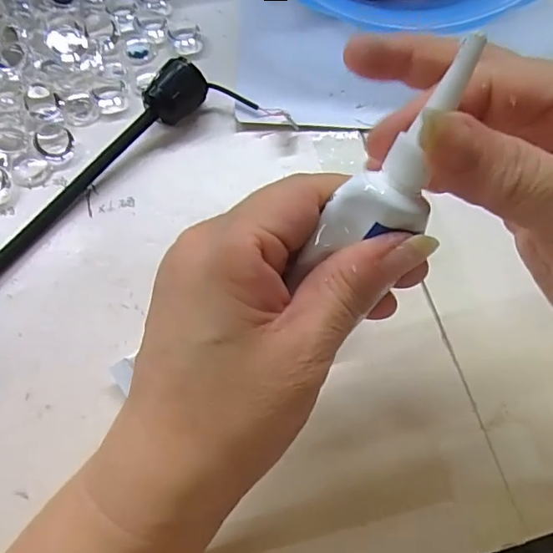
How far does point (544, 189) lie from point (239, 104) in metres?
0.205

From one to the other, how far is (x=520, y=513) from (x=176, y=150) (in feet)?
0.828

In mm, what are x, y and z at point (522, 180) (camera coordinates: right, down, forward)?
(67, -26, 141)

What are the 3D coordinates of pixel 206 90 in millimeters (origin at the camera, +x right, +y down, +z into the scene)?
(-41, -109, 303)

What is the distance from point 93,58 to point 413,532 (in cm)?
31.0

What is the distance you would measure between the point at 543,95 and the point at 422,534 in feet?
0.592

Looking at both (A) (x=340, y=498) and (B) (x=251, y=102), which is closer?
(A) (x=340, y=498)

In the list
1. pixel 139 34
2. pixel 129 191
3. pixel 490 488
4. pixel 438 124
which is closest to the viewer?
pixel 438 124

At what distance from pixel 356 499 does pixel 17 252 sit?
8.10 inches

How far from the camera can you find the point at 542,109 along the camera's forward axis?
0.496 feet

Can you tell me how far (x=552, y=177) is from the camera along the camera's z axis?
13.9cm

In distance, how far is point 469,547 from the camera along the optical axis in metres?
0.221

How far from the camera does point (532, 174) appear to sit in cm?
14.0

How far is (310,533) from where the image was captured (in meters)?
0.224

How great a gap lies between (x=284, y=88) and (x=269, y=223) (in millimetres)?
184

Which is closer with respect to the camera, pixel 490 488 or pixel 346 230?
pixel 346 230

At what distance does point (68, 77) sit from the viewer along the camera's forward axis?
1.002 feet

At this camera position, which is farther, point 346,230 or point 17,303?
point 17,303

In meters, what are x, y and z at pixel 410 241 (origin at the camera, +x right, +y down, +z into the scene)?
(0.040, -0.010, 0.153)

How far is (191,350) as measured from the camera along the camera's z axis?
138mm

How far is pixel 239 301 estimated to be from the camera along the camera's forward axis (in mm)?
141

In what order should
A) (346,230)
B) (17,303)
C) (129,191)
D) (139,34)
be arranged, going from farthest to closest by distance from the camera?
(139,34) > (129,191) > (17,303) > (346,230)

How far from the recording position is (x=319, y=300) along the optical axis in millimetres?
153
